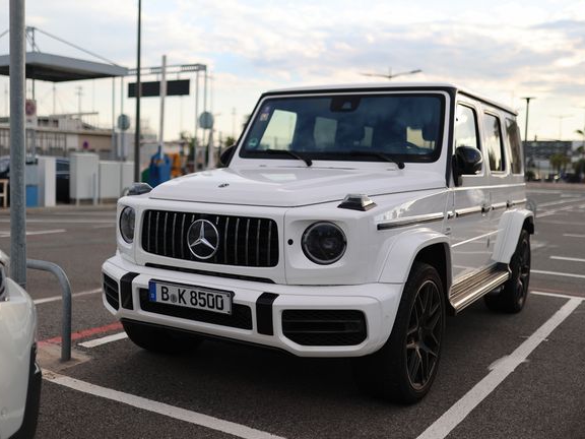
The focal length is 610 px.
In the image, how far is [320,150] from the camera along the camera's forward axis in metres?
4.57

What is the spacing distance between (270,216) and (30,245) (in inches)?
316

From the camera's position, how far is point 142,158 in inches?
1970

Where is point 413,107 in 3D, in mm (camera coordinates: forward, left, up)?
(4536, -896, 829)

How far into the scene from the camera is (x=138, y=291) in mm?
3504

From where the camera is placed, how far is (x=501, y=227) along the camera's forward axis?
5592 millimetres

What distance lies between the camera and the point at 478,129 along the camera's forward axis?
5083 mm

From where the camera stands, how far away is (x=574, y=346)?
5.05m

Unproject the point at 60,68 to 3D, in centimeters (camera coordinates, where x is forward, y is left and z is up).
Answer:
(2323, 885, 575)

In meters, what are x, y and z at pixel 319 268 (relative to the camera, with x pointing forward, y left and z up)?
(3.15, -0.14, -0.25)

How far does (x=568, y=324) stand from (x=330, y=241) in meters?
3.66

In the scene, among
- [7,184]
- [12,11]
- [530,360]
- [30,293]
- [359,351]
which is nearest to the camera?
[359,351]

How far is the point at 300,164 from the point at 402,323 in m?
1.62

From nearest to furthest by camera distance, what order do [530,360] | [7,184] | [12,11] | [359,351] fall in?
1. [359,351]
2. [12,11]
3. [530,360]
4. [7,184]

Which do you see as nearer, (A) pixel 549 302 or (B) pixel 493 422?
(B) pixel 493 422

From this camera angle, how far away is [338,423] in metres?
3.32

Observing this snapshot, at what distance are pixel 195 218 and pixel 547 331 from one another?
3654 millimetres

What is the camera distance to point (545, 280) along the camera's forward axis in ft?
27.2

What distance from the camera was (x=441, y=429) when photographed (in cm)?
330

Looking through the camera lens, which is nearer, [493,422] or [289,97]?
[493,422]

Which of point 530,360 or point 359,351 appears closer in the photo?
point 359,351

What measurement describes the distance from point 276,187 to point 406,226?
78 centimetres

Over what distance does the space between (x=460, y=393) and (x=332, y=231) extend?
1.49 meters
